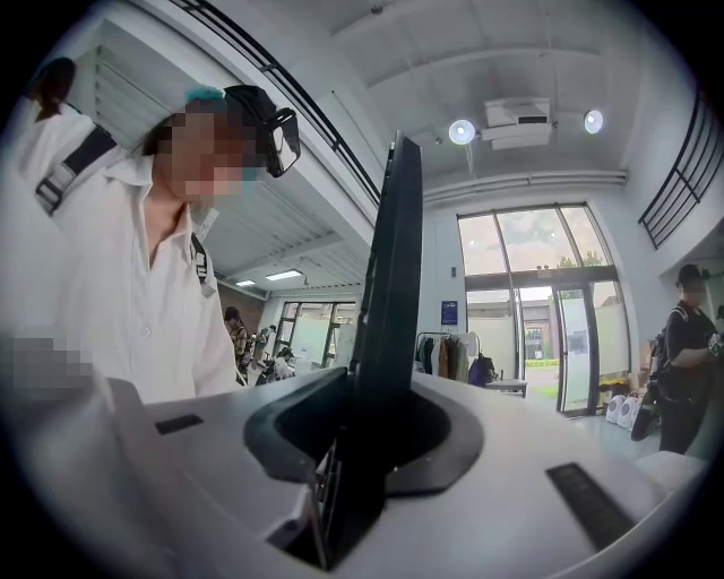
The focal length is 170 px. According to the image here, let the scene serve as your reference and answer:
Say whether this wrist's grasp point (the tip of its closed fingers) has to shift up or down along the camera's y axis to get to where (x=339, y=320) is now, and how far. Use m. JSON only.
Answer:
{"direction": "down", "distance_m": 0.884}

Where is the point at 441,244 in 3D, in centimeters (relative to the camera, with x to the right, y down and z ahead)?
(185.0, -101.9, 375.8)

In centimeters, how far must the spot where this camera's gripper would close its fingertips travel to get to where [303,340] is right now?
579.0

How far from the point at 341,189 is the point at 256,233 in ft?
6.79

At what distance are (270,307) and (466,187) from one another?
7590mm

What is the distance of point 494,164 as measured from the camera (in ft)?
10.72

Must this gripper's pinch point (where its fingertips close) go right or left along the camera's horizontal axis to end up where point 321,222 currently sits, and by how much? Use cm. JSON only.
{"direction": "left", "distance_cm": 59.3}

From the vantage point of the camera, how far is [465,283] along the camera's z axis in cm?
328.8

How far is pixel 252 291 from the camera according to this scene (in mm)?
5939

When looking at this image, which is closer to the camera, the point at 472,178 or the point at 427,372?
the point at 427,372

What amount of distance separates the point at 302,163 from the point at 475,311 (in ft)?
12.08

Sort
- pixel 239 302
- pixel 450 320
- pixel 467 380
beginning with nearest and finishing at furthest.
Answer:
1. pixel 467 380
2. pixel 450 320
3. pixel 239 302

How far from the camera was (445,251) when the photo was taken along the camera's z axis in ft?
11.97

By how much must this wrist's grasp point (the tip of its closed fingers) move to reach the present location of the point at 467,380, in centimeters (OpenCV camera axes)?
(161.1, 136.3, 209.6)

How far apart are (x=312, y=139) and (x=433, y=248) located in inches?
132.59

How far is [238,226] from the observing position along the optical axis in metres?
2.69

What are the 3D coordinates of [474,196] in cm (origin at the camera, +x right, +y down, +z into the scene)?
(292.7, -241.6, 371.9)

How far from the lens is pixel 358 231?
2048 mm

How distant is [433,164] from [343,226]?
4.11 meters

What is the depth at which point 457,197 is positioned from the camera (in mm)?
3787

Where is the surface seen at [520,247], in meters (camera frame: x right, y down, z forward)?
(3.489, -0.909, 2.943)

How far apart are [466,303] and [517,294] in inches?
43.08

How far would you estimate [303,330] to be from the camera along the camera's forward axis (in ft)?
18.00

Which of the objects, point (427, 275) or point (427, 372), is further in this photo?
point (427, 275)

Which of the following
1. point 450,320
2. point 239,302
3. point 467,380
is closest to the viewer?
point 467,380

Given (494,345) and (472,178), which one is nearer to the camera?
(494,345)

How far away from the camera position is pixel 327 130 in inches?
73.52
